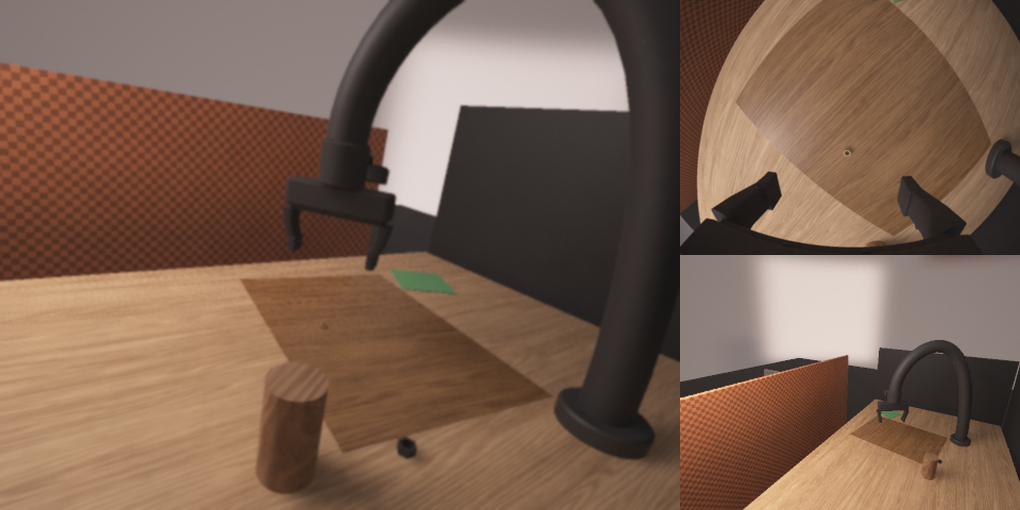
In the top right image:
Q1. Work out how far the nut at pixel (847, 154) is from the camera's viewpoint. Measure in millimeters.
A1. 209 millimeters

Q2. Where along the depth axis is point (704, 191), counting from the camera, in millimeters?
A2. 244 millimeters

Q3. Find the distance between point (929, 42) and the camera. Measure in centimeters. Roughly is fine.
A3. 18 centimeters

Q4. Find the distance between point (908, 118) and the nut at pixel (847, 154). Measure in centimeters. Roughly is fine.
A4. 10 centimeters

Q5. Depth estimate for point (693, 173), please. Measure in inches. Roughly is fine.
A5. 18 inches

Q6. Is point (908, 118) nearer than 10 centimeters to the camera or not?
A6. no

